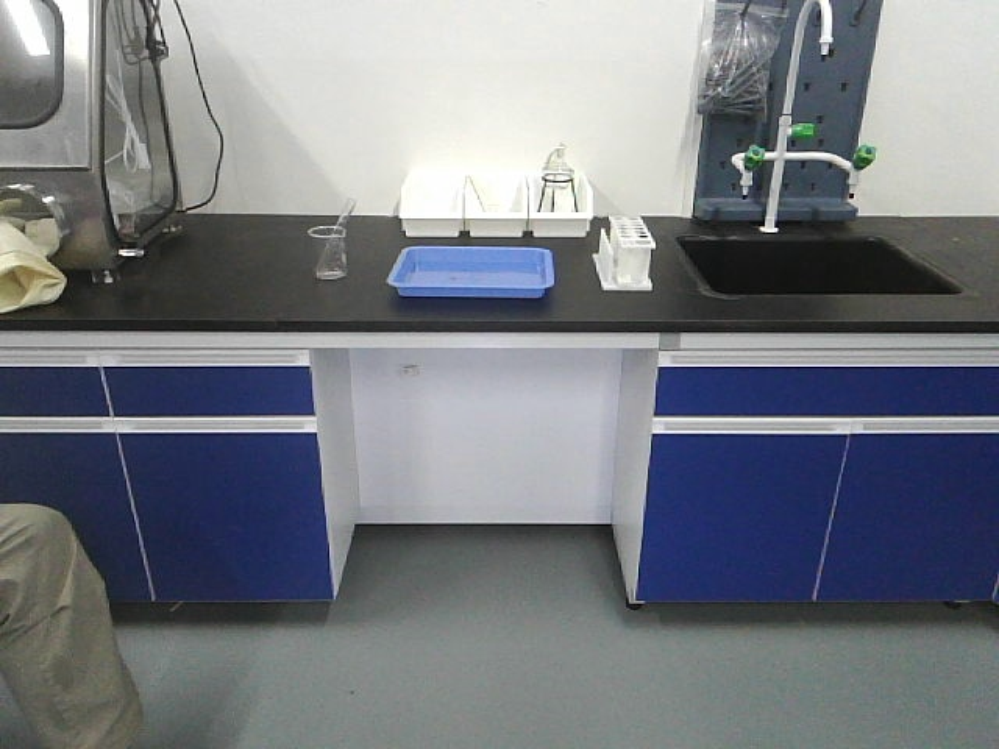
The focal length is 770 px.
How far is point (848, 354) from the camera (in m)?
1.472
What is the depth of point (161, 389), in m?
1.507
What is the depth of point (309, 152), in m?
2.009
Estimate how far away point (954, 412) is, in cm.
149.5
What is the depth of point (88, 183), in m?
1.479
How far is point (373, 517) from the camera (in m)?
2.028
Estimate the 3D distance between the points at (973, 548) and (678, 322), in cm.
82.3
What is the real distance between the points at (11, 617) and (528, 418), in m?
1.120
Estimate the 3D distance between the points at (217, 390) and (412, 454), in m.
0.580
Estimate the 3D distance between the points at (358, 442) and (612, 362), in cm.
65.6
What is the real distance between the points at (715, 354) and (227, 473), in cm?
101.3
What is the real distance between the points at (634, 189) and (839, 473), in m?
0.896
